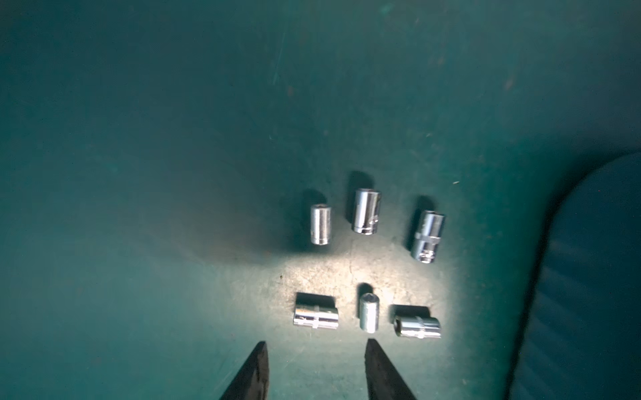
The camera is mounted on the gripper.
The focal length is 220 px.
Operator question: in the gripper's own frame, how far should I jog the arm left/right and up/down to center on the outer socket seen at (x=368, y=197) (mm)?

Right: 25 millimeters, then up: 41 millimeters.

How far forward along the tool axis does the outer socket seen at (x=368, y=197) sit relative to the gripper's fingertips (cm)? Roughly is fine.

Approximately 4 centimeters.

